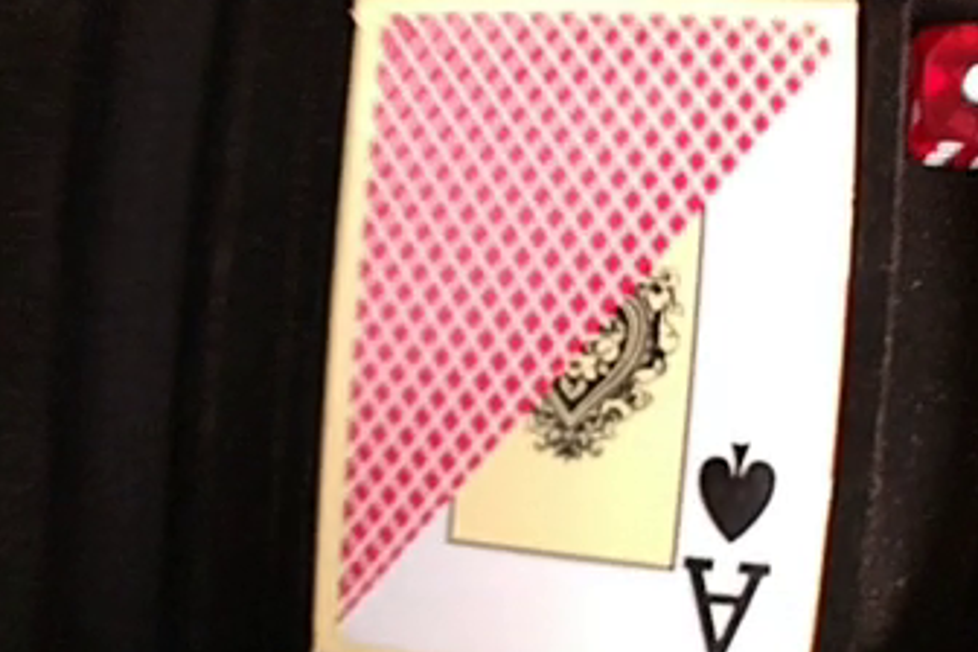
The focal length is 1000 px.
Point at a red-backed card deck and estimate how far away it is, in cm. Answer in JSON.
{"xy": [601, 179], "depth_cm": 11.9}
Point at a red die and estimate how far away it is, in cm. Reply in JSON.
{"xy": [970, 68], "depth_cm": 11.1}
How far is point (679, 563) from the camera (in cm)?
11.8
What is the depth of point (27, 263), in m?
0.12
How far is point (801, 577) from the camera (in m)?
0.12
